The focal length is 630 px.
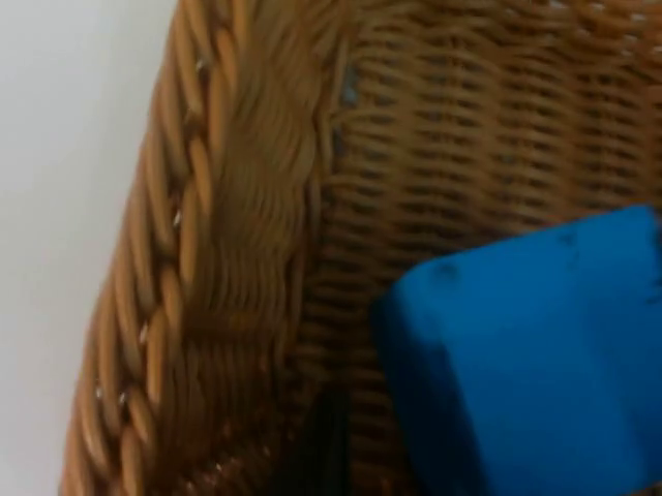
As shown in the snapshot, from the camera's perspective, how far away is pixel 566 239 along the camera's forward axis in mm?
119

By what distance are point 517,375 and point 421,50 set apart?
10.5cm

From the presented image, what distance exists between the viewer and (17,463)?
15.9 cm

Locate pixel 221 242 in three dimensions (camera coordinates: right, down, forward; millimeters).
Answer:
(-22, -3, 123)

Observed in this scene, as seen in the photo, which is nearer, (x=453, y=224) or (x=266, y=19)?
(x=266, y=19)

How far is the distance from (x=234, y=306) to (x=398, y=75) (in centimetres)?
8.7

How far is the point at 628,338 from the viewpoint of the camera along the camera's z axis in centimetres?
11.6

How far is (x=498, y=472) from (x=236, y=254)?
0.06m

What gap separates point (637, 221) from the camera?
0.12m

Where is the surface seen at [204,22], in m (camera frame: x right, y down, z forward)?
(-0.024, -0.044, 0.117)

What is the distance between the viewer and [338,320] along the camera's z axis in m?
0.16

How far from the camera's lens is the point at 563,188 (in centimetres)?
17.8

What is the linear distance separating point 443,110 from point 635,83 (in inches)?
2.34

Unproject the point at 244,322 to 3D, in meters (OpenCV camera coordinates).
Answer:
(-0.020, 0.014, 0.136)

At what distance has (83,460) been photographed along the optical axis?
3.91 inches

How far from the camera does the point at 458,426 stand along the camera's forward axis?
11.1cm

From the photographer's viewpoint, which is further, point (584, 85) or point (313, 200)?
point (584, 85)

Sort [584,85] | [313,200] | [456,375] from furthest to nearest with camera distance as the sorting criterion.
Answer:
[584,85]
[313,200]
[456,375]

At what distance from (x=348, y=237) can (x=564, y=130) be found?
7.0cm

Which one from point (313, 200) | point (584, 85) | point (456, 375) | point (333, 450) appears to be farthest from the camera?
point (584, 85)

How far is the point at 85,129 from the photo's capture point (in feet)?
0.59

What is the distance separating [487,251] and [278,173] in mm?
55

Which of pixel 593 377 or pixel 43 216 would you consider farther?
pixel 43 216
